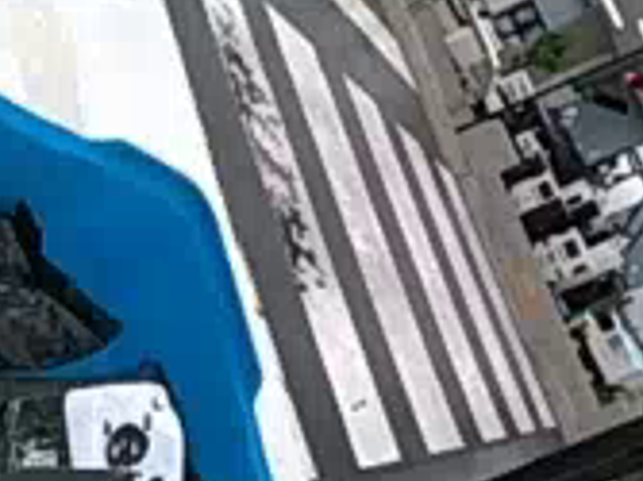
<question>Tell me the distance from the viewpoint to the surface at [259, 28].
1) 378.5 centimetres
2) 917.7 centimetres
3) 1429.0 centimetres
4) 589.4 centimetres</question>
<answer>1</answer>
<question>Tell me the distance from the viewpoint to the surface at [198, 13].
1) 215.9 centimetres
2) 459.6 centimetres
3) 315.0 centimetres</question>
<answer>3</answer>
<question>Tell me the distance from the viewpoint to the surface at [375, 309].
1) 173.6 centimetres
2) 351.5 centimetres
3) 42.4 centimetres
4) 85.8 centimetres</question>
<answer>2</answer>
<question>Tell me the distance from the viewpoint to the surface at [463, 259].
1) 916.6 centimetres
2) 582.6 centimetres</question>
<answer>2</answer>
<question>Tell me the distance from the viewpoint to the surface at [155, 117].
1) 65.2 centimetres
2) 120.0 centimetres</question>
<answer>1</answer>
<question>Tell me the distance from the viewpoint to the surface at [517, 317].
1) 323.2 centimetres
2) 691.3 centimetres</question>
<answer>2</answer>
